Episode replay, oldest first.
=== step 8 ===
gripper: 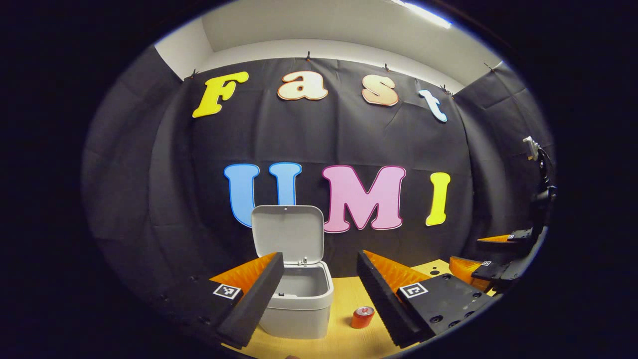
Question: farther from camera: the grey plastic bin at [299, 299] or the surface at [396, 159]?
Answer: the surface at [396, 159]

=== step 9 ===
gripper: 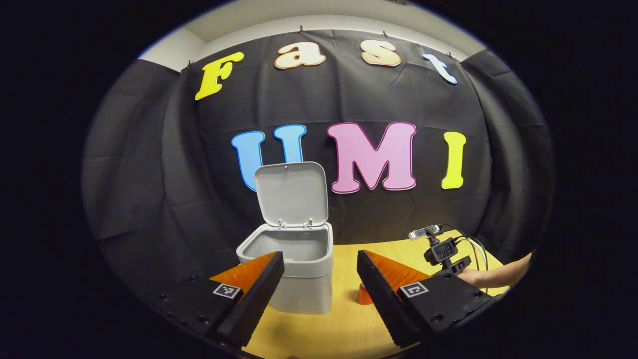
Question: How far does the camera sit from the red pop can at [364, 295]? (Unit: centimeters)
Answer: 34.7 centimeters

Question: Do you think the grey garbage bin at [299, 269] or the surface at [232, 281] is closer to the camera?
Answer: the surface at [232, 281]

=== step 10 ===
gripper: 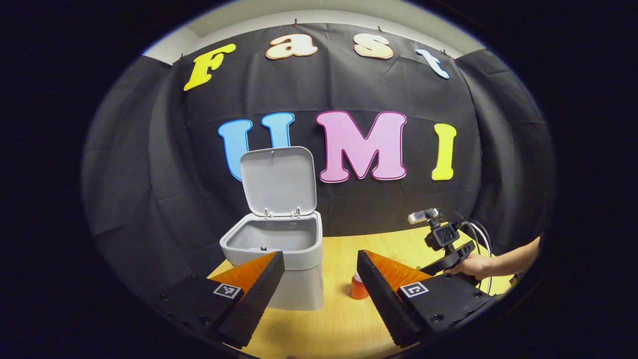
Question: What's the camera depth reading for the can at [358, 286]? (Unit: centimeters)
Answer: 33.8 centimeters

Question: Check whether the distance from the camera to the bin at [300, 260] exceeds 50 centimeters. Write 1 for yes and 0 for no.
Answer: 0

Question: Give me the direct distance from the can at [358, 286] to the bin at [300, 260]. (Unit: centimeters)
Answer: 23.6 centimeters

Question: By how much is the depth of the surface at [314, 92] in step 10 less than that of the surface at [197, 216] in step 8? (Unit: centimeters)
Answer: 10.9 centimeters

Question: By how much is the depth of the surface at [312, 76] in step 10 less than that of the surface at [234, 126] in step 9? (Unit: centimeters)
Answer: 11.0 centimeters

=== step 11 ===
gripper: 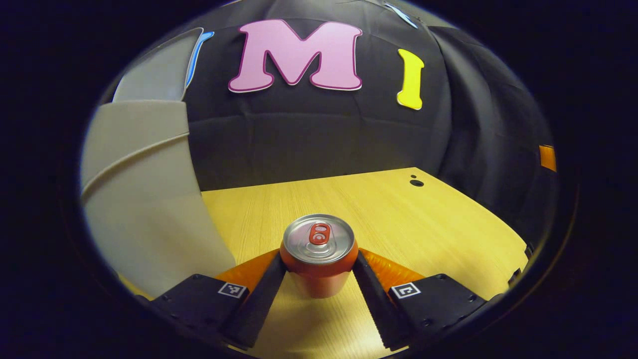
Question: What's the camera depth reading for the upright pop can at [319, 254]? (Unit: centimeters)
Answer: 10.6 centimeters

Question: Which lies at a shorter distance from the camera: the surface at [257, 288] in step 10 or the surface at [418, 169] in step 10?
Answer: the surface at [257, 288] in step 10

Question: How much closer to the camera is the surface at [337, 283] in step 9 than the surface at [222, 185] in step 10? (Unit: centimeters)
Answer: 16.2 centimeters

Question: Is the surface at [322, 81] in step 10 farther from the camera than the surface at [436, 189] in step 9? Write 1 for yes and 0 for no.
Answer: 0

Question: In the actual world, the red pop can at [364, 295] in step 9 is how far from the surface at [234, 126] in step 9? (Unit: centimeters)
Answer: 87.5 centimeters

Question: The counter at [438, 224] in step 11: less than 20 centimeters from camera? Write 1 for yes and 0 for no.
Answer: 0

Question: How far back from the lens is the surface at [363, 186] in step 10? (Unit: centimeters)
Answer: 63.0 centimeters

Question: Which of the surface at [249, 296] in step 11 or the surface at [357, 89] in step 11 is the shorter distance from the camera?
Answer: the surface at [249, 296] in step 11

